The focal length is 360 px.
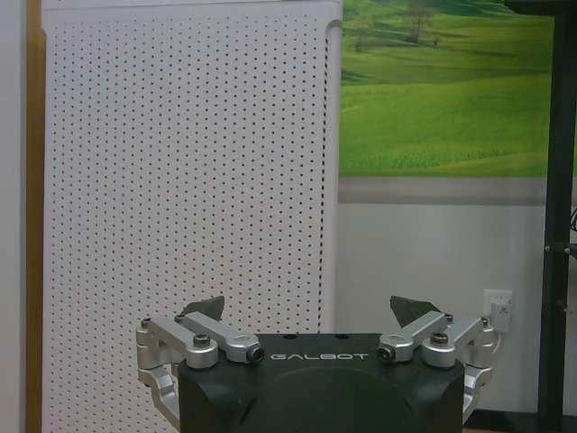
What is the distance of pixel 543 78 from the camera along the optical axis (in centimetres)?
103.2

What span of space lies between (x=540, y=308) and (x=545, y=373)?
0.656ft

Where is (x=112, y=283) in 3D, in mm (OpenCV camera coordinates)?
(-320, 111, 639)

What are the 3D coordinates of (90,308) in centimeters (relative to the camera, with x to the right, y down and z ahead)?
(-36.3, 15.8, 64.4)

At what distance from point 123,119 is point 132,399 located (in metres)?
0.504

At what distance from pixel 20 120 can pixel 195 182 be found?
1.288ft

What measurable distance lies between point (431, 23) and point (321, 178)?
79.9 cm

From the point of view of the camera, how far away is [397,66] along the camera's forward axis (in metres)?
1.081

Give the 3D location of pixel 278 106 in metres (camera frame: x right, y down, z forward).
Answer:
(-0.019, -0.196, 0.602)

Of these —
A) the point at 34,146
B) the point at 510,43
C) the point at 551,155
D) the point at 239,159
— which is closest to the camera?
the point at 239,159

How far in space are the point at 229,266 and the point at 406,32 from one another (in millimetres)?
923

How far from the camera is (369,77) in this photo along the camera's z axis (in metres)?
1.091

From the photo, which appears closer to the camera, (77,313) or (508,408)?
(77,313)

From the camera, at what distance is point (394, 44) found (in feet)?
3.541

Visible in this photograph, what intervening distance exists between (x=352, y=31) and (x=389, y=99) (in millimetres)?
242

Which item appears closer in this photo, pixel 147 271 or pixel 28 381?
pixel 147 271

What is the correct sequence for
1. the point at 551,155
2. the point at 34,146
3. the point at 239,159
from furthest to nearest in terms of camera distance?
1. the point at 551,155
2. the point at 34,146
3. the point at 239,159

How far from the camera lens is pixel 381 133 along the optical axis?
1.092m

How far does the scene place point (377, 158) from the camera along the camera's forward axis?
43.16 inches

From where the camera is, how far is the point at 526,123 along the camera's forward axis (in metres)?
1.041

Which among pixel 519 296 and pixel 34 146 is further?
pixel 519 296

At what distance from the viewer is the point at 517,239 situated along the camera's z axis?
105.4cm

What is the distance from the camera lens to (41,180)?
727 mm
